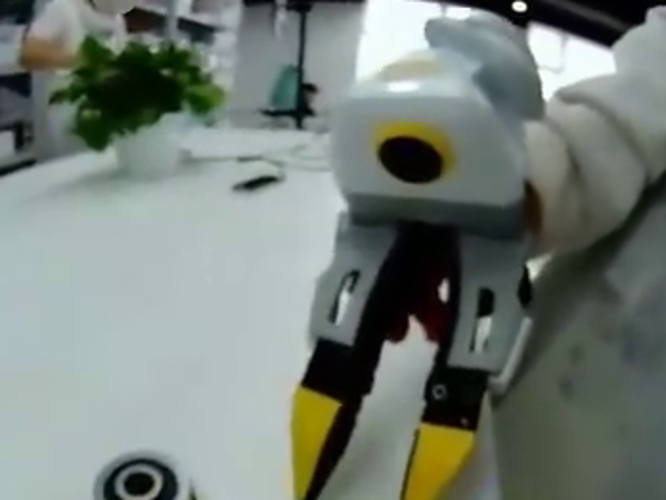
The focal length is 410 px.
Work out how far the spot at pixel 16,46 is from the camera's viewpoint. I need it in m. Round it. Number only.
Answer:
1.55
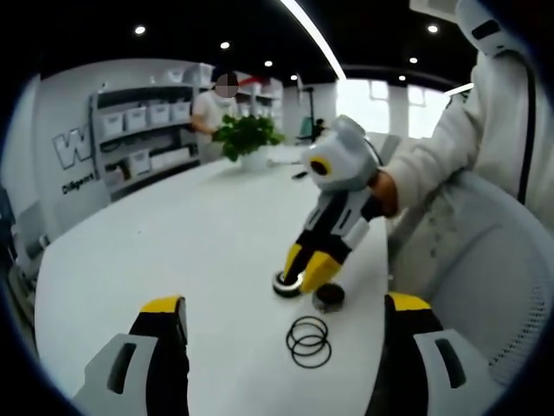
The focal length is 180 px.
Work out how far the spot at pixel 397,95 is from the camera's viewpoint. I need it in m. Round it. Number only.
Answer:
3.65
